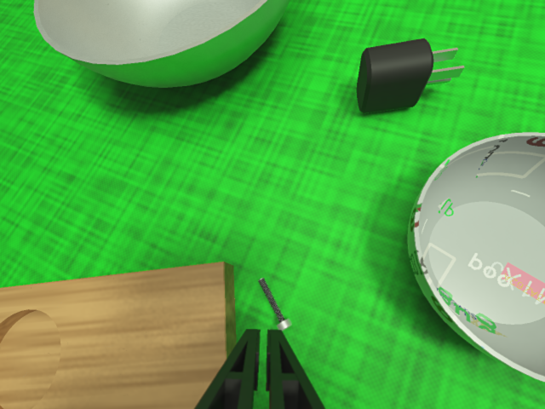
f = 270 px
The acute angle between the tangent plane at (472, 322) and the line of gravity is 43 deg.
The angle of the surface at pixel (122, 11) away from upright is 45 deg.
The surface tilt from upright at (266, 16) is 18 deg.
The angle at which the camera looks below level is 68 deg.
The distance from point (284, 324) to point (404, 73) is 5.6 inches.
